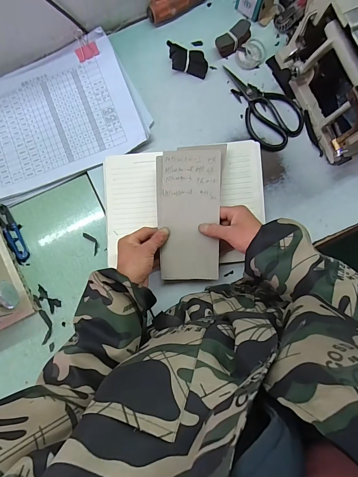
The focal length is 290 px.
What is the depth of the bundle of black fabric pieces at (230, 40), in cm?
54.5
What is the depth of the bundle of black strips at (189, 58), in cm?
53.5
